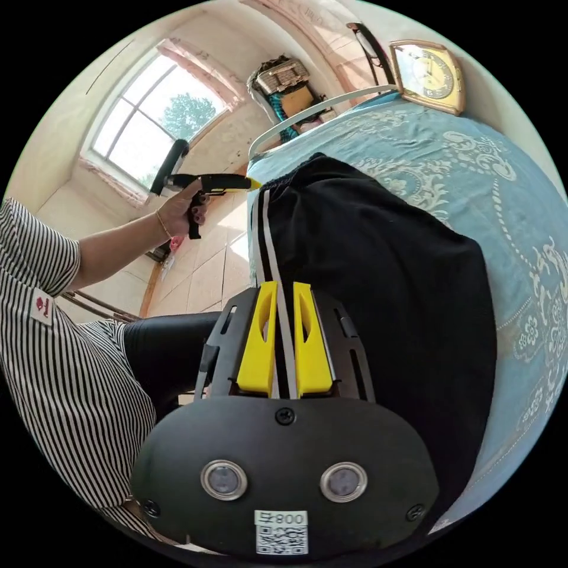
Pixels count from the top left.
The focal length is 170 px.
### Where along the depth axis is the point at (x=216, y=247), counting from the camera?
1.87 m

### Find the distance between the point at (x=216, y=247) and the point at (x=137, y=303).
2.32 m

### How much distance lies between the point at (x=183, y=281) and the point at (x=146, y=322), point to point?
2.05 m

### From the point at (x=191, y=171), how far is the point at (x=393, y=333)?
3.60 m

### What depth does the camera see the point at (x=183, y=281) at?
2.07 m

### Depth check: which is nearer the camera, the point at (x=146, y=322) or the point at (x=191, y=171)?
the point at (x=146, y=322)

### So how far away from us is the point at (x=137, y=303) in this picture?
2.52 m

